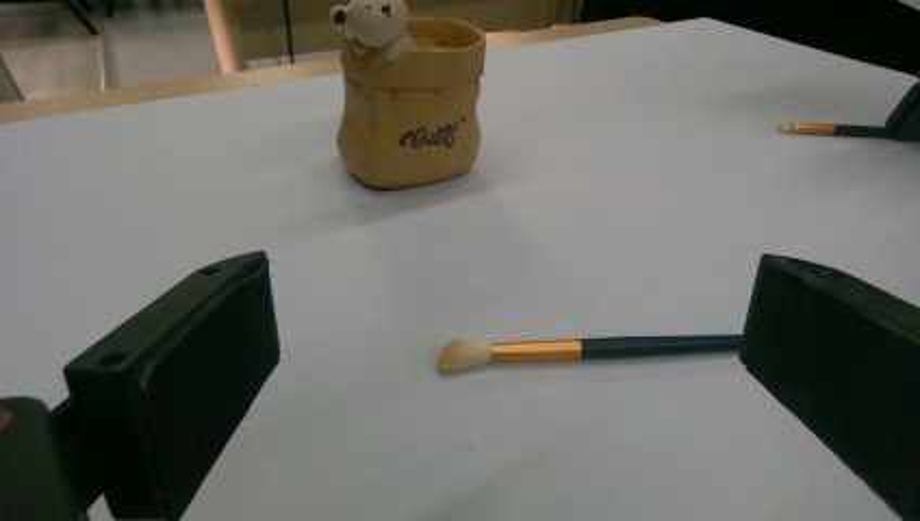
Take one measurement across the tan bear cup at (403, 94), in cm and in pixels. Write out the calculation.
Real span ≈ 7.2 cm
Edges: (343, 94), (478, 94)
Apparent span = 478 - 343 = 135 px
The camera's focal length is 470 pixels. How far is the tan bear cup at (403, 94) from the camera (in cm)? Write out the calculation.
Depth = focal length × real span / apparent span = 470 × 7.2 / 135 = 25.1 cm
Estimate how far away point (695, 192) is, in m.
0.290
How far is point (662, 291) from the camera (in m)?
0.218
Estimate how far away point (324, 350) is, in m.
0.182
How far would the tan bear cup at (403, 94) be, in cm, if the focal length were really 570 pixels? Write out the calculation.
Depth = focal length × real span / apparent span = 570 × 7.2 / 135 = 30.4 cm
